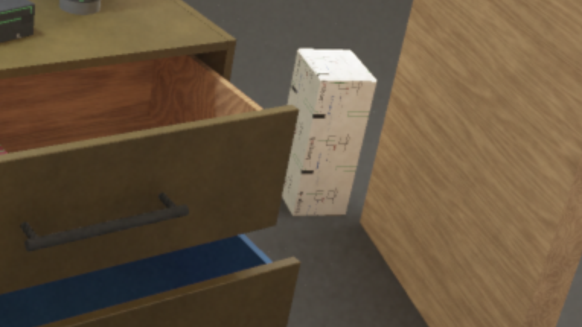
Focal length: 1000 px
Depth ordering question: the point at (63,9) in front of the point at (275,254) relative to the camera?
yep
Could you check if the point at (512,215) is closer to the camera than 10 ft?
yep
I'd like the distance from the camera to the point at (145,289). Report lengths in feet. No need to be exact.
4
What's the camera depth reading for the point at (186,324)? Report lengths in feet. No need to be exact.
3
